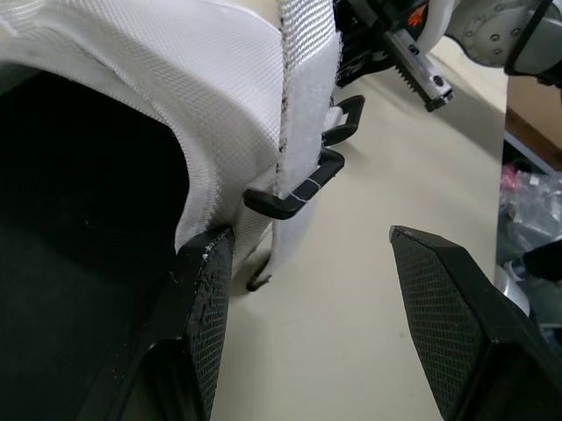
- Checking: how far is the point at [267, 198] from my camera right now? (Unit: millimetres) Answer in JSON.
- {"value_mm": 82}
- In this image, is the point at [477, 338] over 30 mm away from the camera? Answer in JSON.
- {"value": true}
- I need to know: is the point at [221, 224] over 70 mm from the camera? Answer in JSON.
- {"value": true}
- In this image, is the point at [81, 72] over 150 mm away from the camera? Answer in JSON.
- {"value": false}
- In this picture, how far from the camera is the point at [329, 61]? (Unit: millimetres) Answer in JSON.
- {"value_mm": 72}
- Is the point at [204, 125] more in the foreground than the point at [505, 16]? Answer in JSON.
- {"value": true}
